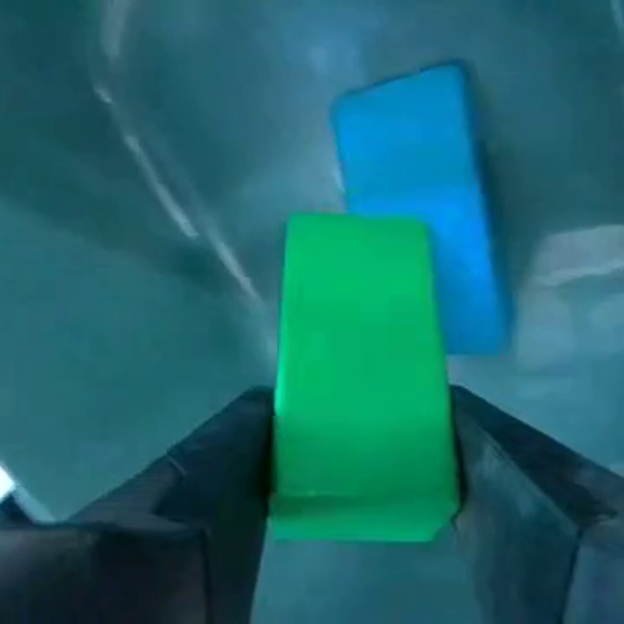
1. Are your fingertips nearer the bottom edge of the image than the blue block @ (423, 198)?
Yes.
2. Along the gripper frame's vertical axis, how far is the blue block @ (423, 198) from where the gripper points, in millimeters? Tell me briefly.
Shift 39 mm up.
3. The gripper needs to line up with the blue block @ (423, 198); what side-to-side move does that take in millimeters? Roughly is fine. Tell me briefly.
13 mm to the right, roughly.
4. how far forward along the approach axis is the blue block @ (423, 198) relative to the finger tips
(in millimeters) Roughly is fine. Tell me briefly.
Still 20 mm.
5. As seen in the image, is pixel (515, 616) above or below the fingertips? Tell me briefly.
In the image, pixel (515, 616) is below the fingertips.
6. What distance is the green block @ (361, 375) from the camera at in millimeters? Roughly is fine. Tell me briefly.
Roughly 96 mm.
